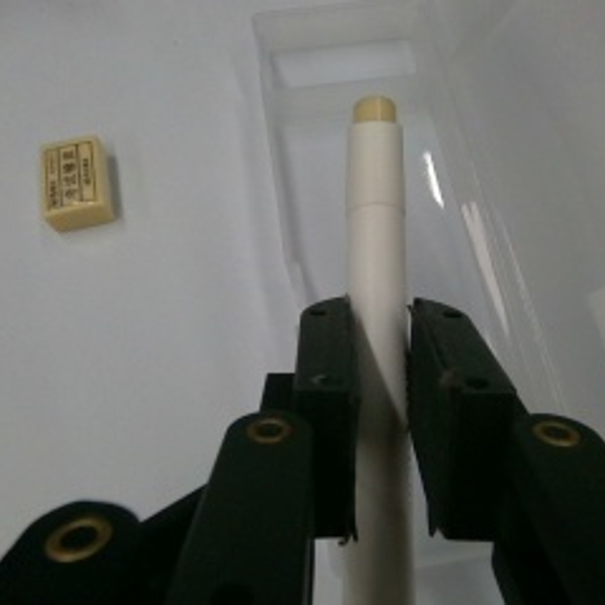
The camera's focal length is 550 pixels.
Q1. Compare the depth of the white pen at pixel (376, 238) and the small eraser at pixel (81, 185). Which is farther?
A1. the small eraser

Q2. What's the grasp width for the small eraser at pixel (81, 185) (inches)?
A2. 1.0 in

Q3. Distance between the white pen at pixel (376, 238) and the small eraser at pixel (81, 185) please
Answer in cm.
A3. 15.0 cm

